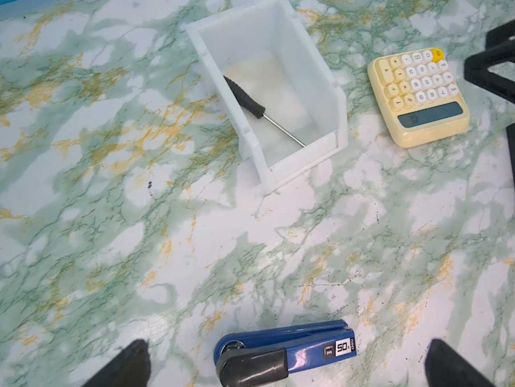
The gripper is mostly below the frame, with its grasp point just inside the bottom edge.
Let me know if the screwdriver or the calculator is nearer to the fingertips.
The screwdriver

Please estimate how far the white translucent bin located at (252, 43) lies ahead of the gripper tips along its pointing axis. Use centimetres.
35.0 cm

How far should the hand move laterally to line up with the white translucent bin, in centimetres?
3.5 cm left

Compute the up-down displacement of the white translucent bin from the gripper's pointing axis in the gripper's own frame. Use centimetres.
8.4 cm up

